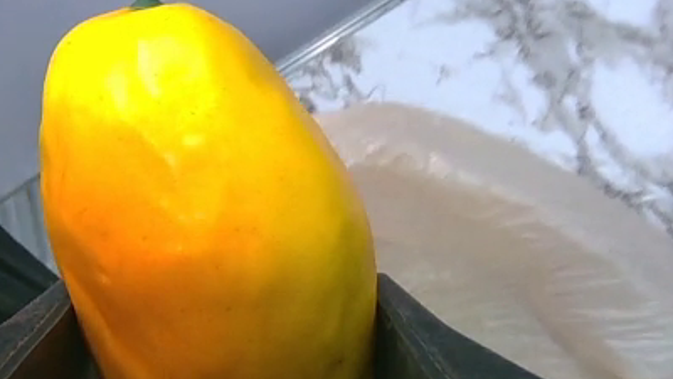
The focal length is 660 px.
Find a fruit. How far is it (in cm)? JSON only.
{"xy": [209, 228], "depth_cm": 9.6}
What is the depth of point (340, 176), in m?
0.111
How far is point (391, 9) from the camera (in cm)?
54.8
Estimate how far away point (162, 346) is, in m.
0.103
